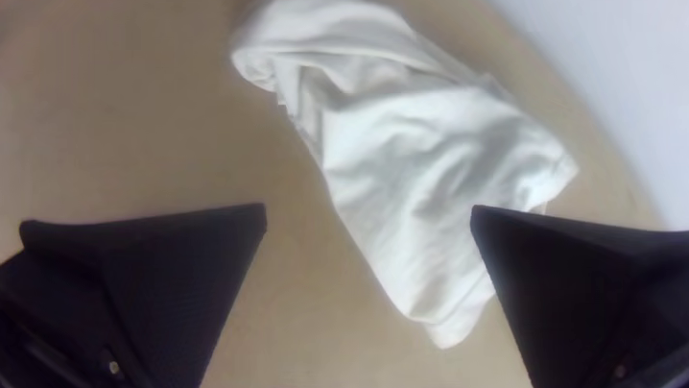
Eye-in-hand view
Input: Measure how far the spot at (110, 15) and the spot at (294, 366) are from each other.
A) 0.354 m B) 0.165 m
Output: A)
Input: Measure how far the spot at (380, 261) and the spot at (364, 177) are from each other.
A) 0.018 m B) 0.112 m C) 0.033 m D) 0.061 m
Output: D)
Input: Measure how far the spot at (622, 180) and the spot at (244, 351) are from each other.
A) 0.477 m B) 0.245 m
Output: A)
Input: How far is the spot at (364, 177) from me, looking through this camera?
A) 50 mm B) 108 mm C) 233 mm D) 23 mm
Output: C)
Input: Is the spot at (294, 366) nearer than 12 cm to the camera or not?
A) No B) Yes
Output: A)
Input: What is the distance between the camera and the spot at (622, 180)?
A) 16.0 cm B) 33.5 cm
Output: B)
